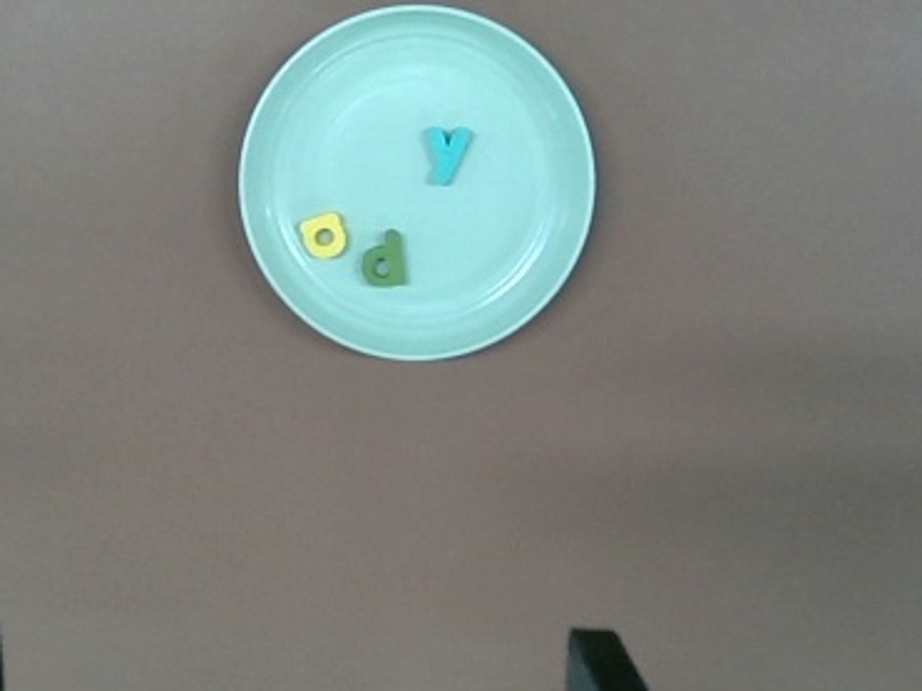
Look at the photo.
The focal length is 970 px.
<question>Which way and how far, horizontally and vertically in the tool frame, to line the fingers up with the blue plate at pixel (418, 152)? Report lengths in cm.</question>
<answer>The sideways and vertical offset from the gripper's axis to the blue plate at pixel (418, 152) is 5.0 cm right and 9.8 cm up.</answer>
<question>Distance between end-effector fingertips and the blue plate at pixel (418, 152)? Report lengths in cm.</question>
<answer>Right now, the blue plate at pixel (418, 152) is 42.1 cm from the gripper tips.</answer>
